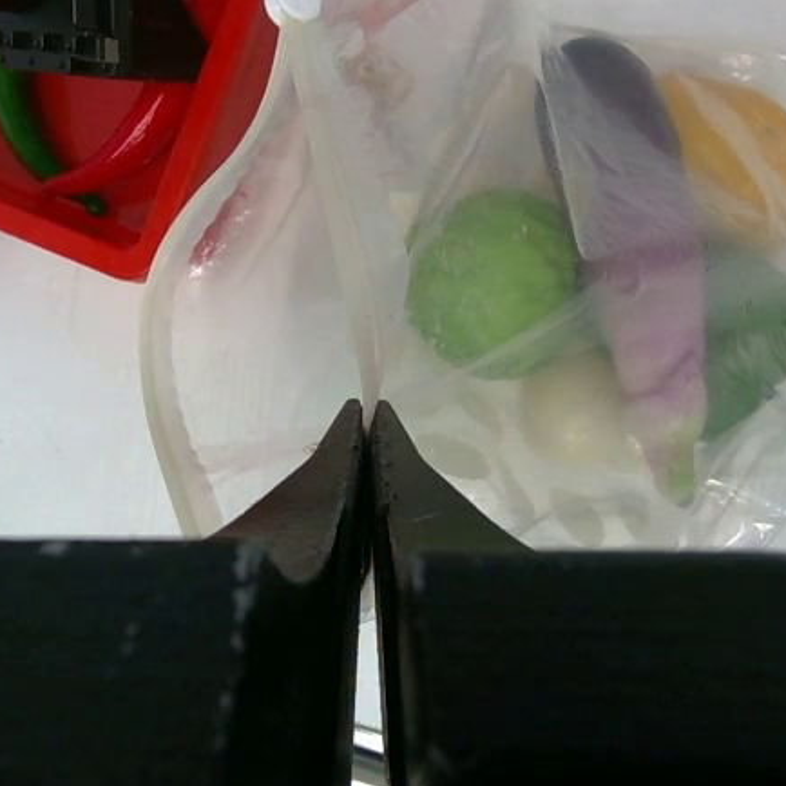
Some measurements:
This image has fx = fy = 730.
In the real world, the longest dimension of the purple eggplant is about twenty centimetres.
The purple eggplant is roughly five centimetres across.
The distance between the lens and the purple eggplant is thirty-five centimetres.
